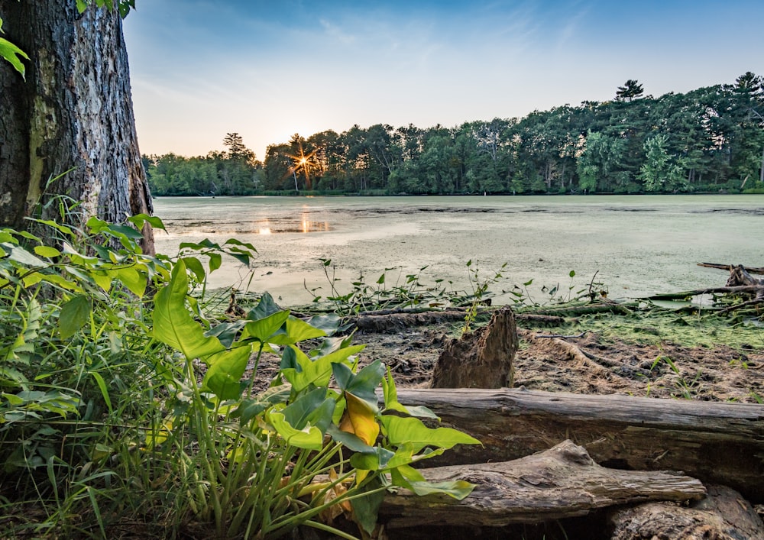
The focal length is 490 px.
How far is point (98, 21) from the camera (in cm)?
182.2
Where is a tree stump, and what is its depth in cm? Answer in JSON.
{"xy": [480, 356], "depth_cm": 170.6}
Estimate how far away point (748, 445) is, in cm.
124.0
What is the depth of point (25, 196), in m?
1.624
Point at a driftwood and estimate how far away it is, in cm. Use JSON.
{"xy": [533, 491], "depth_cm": 110.2}
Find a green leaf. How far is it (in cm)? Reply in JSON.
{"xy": [422, 434], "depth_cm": 94.5}
